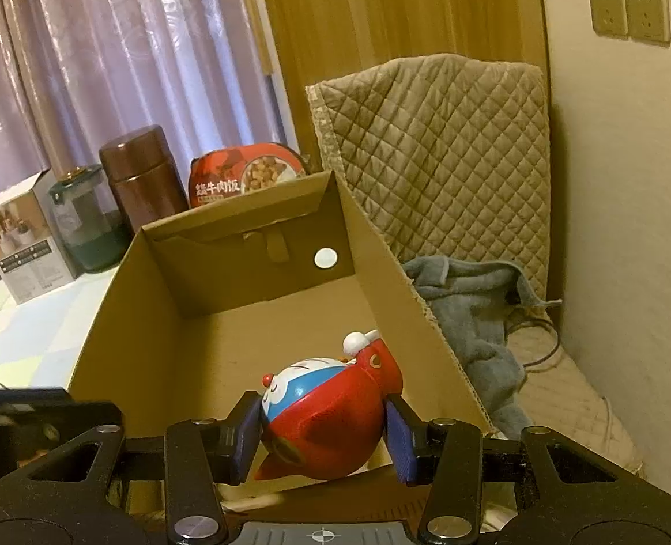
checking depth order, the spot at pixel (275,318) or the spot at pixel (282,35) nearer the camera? The spot at pixel (275,318) is in front.
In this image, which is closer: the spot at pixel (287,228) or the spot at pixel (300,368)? The spot at pixel (300,368) is the nearer one.
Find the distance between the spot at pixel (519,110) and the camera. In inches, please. The camera is 25.9 inches from the spot at pixel (519,110).
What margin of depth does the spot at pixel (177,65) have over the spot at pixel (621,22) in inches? It's 31.4 inches farther away.
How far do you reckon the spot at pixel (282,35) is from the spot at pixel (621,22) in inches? Roughly 21.0 inches in a straight line.
